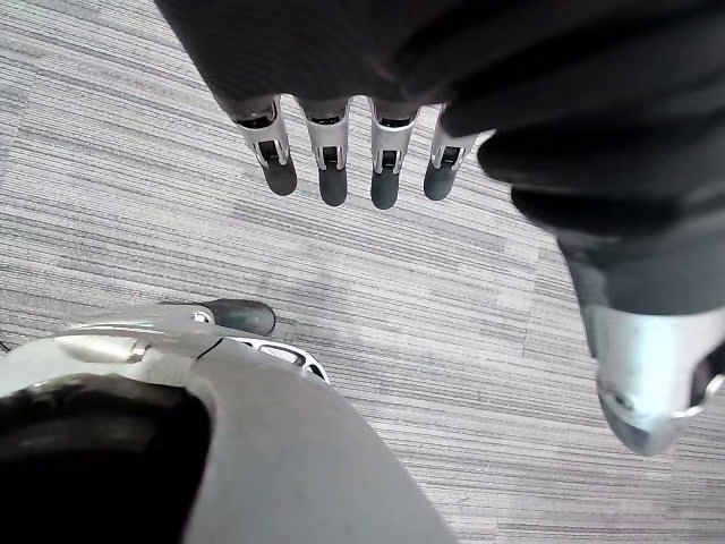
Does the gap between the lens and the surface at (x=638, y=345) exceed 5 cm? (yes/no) yes
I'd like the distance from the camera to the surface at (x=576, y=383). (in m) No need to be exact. 0.75 m
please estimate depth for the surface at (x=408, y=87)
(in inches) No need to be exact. 3 in
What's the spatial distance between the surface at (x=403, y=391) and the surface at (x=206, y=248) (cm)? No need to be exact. 42 cm
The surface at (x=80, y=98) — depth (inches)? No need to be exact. 20 in
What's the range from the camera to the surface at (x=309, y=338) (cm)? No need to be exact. 59 cm
